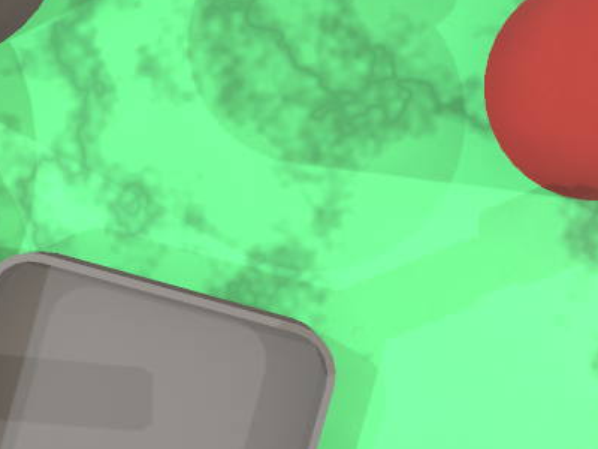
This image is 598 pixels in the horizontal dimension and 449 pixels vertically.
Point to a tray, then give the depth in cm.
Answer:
[133,436], 21.1 cm

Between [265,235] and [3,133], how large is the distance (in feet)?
0.295

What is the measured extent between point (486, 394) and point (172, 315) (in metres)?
0.105

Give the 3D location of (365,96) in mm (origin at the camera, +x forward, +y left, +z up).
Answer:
(225, -21, 41)

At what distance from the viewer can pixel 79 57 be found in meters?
0.215

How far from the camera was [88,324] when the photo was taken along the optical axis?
0.211m

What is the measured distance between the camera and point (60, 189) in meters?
0.214

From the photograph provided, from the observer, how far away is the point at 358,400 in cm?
22.2

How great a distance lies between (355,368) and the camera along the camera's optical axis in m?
0.223

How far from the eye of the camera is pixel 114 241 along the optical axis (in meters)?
0.215

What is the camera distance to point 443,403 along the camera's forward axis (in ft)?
0.739

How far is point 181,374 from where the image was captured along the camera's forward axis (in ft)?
0.700

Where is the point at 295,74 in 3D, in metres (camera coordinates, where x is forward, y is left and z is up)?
(0.222, 0.001, 0.048)
